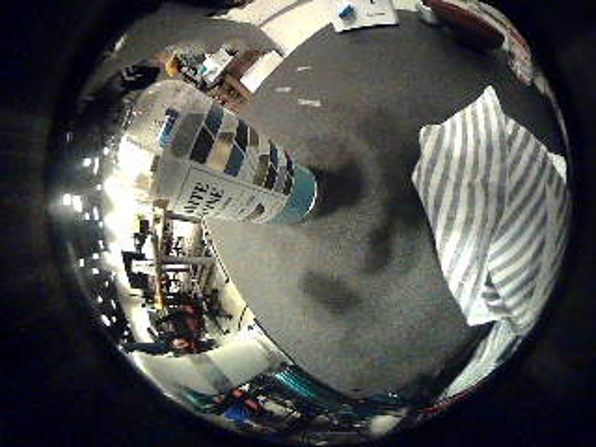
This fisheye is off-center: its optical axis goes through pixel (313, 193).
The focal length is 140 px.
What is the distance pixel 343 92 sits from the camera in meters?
0.17

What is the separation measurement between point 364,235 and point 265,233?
0.11 meters

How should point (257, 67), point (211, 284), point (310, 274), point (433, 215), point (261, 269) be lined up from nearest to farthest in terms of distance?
1. point (433, 215)
2. point (310, 274)
3. point (261, 269)
4. point (257, 67)
5. point (211, 284)

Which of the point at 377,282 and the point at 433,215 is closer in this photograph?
the point at 433,215

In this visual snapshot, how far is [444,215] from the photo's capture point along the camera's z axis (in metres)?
0.07

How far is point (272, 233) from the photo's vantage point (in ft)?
0.51

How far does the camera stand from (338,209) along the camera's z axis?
0.419ft

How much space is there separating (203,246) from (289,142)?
98.84 inches

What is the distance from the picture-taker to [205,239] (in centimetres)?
163.0

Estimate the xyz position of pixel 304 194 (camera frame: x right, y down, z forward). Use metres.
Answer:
(-0.011, 0.005, 0.121)

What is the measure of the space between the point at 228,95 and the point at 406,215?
116.9 cm

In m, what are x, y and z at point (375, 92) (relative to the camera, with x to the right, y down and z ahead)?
(0.072, -0.119, 0.143)

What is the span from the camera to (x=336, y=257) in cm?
11.6

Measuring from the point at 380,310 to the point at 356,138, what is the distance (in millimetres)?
162

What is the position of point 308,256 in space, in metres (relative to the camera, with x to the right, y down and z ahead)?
(-0.009, 0.066, 0.128)

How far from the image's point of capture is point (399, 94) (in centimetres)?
12.7

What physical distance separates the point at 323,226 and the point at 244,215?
0.07 metres

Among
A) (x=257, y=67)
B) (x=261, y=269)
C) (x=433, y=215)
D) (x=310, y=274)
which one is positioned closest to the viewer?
(x=433, y=215)

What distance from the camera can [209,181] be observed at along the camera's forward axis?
0.181 feet

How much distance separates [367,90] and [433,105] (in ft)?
0.27

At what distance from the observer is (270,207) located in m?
0.10

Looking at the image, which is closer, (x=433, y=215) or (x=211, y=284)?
(x=433, y=215)

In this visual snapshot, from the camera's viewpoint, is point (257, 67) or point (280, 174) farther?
point (257, 67)
